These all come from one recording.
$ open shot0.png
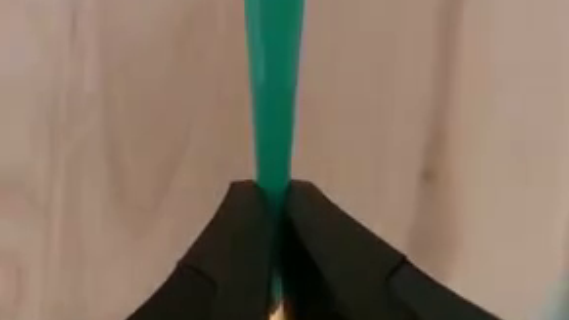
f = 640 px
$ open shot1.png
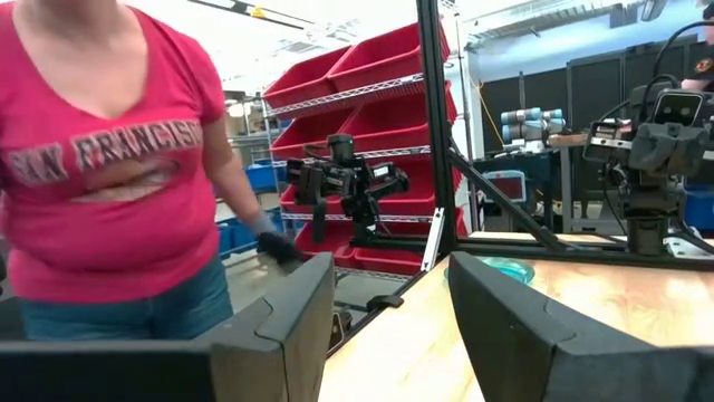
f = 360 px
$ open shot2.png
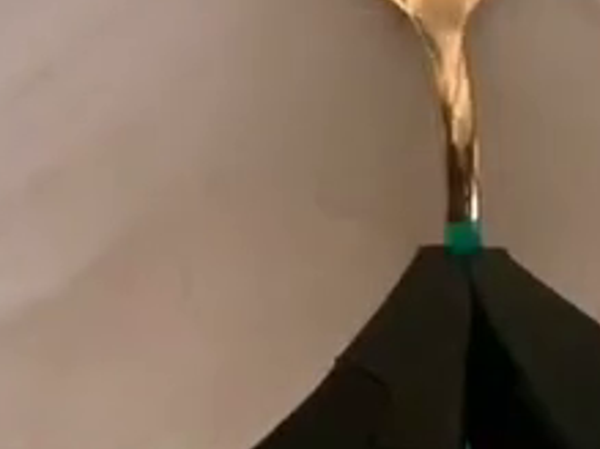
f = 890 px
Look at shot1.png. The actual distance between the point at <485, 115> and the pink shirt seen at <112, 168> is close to 354.3 cm.
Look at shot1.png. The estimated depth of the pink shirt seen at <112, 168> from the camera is 54.2 cm.
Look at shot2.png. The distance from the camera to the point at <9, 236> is 11.4 cm.
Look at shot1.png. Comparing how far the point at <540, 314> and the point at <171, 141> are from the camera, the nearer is the point at <540, 314>.
